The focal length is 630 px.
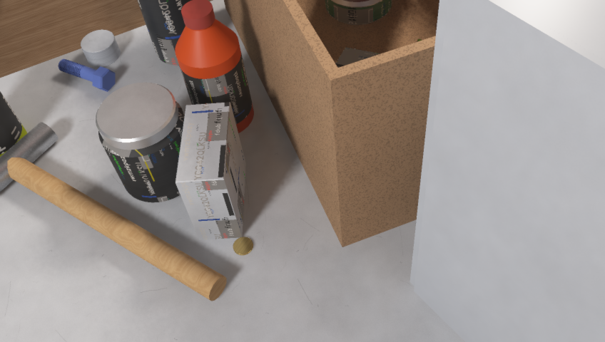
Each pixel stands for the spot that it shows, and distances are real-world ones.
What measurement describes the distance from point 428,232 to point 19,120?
491 mm

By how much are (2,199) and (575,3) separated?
0.595 meters

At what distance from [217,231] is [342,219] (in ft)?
0.409

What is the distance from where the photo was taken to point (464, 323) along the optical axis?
51.0 cm

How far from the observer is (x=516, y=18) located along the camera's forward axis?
0.280 meters

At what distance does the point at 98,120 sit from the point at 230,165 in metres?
0.132

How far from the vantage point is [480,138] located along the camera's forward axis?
35.2 centimetres

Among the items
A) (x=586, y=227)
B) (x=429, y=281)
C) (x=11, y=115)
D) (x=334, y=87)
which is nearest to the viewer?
(x=586, y=227)

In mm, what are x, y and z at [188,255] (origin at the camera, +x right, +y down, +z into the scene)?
(-106, 79, 582)

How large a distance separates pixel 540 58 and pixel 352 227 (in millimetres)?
316

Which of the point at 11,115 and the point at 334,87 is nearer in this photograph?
the point at 334,87

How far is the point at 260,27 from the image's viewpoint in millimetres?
617

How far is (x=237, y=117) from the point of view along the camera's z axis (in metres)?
0.677

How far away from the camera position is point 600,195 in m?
0.298

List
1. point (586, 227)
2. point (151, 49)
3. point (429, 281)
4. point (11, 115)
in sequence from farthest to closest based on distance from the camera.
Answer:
point (151, 49)
point (11, 115)
point (429, 281)
point (586, 227)

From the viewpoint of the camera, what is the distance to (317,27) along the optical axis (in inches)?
31.00

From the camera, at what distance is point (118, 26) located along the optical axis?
87.43 inches

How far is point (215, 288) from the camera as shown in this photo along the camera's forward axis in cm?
55.9

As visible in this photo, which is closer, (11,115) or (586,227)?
(586,227)

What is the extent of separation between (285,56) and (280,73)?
54 millimetres

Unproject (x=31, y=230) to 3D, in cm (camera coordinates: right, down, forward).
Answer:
(-27.6, 6.1, 63.8)

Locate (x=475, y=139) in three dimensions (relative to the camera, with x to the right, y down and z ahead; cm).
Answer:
(9.8, -1.8, 35.6)

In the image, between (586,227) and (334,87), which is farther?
(334,87)
